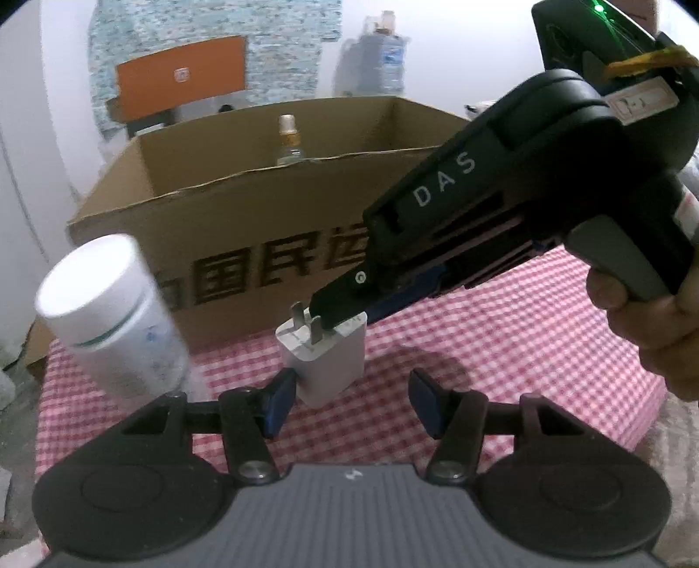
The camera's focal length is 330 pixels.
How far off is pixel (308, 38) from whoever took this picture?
1323 mm
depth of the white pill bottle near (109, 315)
93 mm
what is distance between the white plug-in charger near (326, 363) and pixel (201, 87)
1126 mm
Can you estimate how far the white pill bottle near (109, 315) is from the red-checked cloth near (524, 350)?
235 mm
